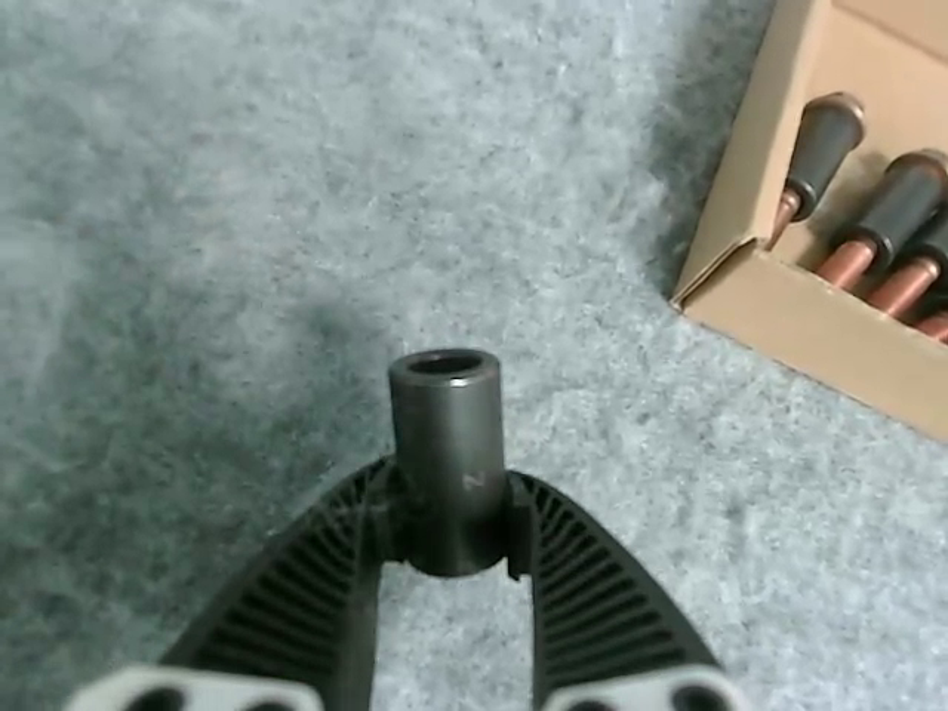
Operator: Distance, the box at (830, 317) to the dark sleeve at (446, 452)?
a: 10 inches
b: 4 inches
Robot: b: 4 inches
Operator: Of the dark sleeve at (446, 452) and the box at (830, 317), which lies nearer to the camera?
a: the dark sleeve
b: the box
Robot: a: the dark sleeve
